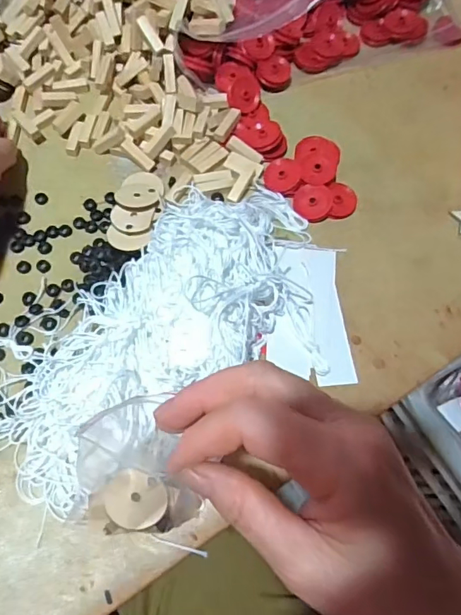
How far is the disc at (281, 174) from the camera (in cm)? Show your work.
Opposite edges: (262, 177), (301, 177)
True size ≈ 3.0 cm
Size in the image = 301 − 262 = 39 px
Focal length ≈ 480 px
Distance = focal length × true size / size in the image = 480 × 3.0 / 39 = 36.9 cm
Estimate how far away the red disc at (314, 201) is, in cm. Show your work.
Opposite edges: (291, 203), (332, 203)
True size ≈ 3.2 cm
Size in the image = 332 − 291 = 41 px
Distance = focal length × true size / size in the image = 480 × 3.2 / 41 = 37.5 cm
